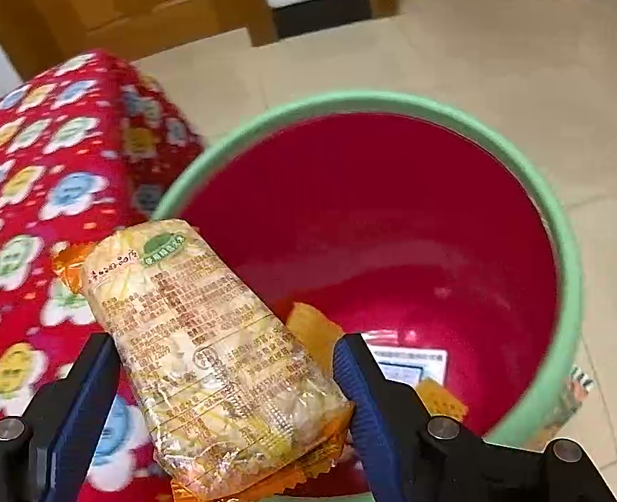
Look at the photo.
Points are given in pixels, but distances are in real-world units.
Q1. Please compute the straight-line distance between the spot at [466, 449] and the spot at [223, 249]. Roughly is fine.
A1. 255 millimetres

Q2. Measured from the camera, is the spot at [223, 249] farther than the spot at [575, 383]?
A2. No

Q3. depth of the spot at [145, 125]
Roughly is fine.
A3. 412 millimetres

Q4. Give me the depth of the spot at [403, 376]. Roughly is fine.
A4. 389 millimetres

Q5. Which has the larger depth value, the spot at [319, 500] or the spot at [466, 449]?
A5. The spot at [319, 500]

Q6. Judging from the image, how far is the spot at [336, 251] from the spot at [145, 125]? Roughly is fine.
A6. 228 millimetres

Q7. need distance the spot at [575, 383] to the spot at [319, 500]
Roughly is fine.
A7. 352 millimetres

